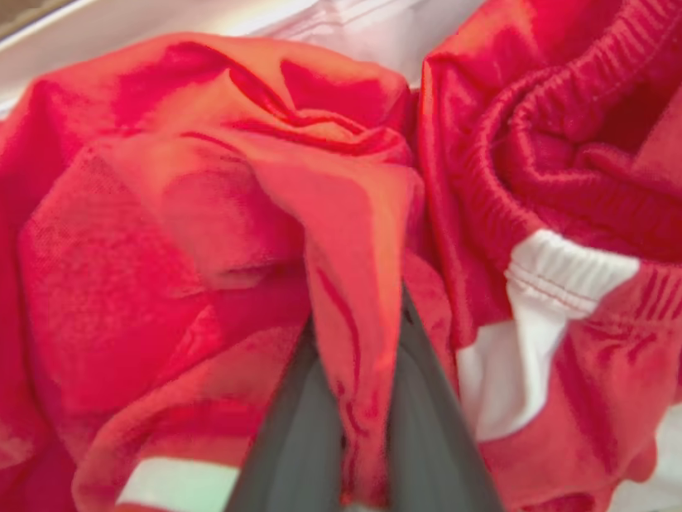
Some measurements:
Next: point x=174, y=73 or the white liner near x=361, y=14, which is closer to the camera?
Point x=174, y=73.
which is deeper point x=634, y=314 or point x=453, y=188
Point x=453, y=188.
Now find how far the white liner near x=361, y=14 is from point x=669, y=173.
About 104 mm.
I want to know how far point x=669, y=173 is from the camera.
About 93 mm.
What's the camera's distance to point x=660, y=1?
About 90 mm.
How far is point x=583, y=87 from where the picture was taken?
About 102 mm.
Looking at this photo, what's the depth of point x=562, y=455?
About 100 mm.
